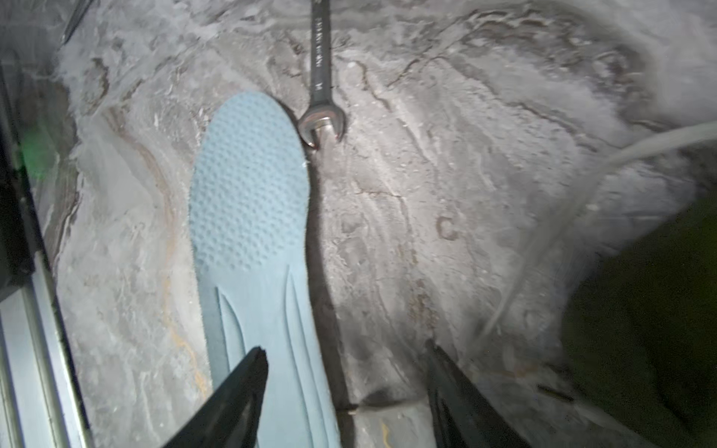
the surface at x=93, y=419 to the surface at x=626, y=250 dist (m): 0.32
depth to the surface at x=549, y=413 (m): 0.12
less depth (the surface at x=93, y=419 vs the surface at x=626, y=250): surface at x=626, y=250
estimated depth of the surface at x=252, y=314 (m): 0.15
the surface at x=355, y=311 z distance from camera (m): 0.14
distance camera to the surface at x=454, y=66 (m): 0.17
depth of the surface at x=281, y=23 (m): 0.19
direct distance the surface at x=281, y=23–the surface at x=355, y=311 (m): 0.20
